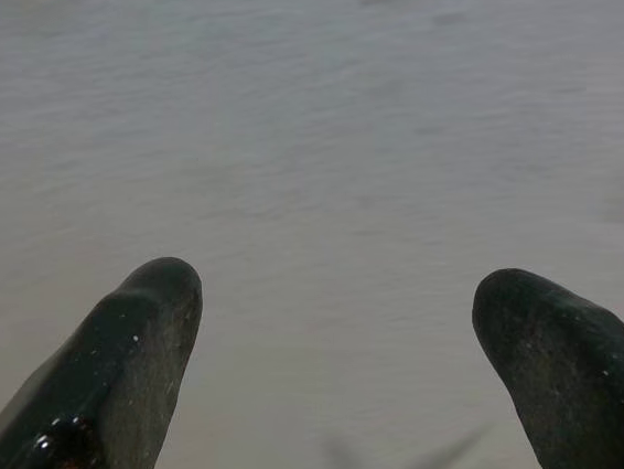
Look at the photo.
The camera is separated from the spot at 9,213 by 0.141m.
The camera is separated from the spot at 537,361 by 0.080m.
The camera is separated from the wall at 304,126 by 0.145m.
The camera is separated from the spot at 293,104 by 0.140m.
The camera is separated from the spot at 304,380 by 0.203m.
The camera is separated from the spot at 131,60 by 0.125m.
